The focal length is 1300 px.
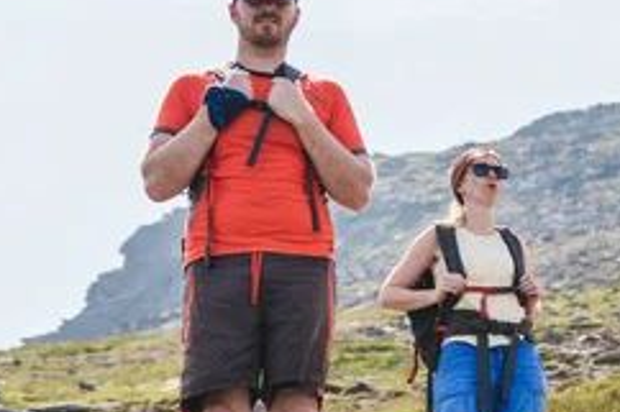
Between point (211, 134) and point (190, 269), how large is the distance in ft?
2.77

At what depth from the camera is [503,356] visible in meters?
9.32

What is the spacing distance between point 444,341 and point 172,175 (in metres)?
2.63

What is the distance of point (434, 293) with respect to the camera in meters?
9.36

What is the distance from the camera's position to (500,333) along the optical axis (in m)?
9.34

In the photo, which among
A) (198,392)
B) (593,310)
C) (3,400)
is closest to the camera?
(198,392)

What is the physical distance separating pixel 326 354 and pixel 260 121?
4.87 ft

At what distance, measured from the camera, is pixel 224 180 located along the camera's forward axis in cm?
797

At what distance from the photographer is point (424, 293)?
9.42m

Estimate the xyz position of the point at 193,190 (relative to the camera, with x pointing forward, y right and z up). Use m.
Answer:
(8.19, -0.73, 0.09)

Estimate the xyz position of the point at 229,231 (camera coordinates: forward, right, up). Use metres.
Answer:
(7.92, -0.49, -0.16)

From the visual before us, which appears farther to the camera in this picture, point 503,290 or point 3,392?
point 3,392

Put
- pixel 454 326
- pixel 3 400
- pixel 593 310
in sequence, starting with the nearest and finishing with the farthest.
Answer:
pixel 454 326, pixel 3 400, pixel 593 310

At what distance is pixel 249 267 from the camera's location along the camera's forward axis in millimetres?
7866

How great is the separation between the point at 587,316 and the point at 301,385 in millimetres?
59672

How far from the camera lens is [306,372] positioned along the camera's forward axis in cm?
784

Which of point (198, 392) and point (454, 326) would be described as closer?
point (198, 392)

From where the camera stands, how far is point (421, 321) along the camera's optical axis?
954 centimetres

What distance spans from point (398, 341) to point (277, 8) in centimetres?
5099

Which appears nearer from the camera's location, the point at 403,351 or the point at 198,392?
the point at 198,392

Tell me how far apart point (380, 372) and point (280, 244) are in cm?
3742

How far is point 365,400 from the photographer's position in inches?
1320

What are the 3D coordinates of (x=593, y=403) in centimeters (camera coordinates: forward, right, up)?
(2206, 487, -339)
